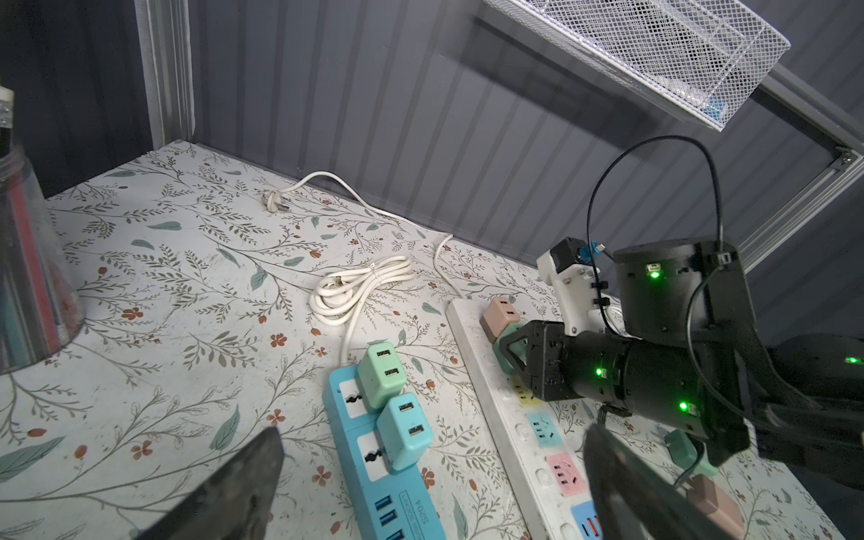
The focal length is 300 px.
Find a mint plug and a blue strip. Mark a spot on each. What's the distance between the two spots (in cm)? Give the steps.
Mint plug: pixel (380, 376), depth ≈ 25.2 cm
Blue strip: pixel (393, 495), depth ≈ 23.3 cm
Gap in the image plane ≈ 8.1 cm
Depth gap = 25.2 − 23.3 = 1.9 cm
Total distance = √(gap in the image plane² + depth gap²) = √(8.1² + 1.9²) = 8.3 cm
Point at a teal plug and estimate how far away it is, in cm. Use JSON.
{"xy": [406, 430], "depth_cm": 22.7}
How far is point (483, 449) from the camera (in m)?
0.324
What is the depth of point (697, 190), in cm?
63.6
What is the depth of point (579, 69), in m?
0.513
